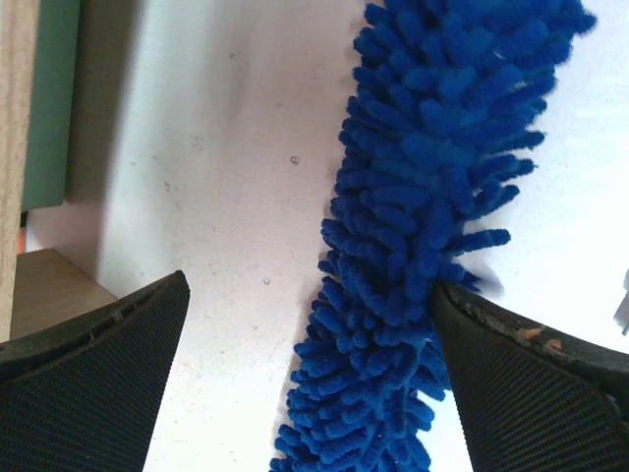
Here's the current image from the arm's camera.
**How far into the scene is the fluff near (432, 246), counting from the camera?**
The depth is 15.5 cm.

**How far into the scene is the surface at (459, 296), counting from the camera?**
The depth is 12.6 cm.

**How far into the scene is the surface at (61, 347), counting from the camera?**
The depth is 7.9 cm.

